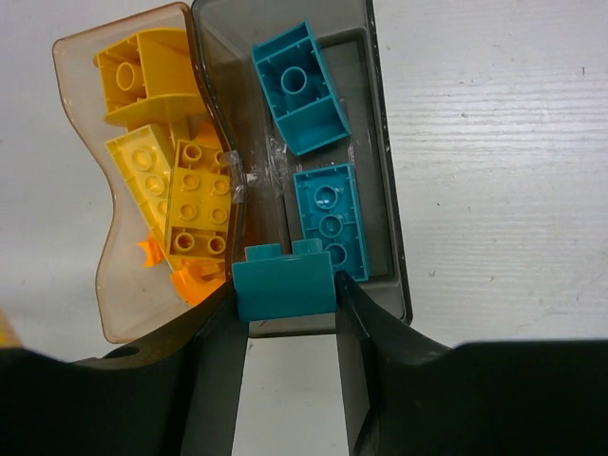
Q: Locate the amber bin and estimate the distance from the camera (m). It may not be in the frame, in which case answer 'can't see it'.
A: [81, 66], 0.260 meters
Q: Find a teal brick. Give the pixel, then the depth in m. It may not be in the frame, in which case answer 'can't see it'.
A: [285, 286], 0.122 meters
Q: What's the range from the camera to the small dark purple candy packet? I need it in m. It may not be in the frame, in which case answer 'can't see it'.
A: can't see it
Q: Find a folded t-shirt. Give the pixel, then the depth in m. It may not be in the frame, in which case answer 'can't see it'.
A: can't see it
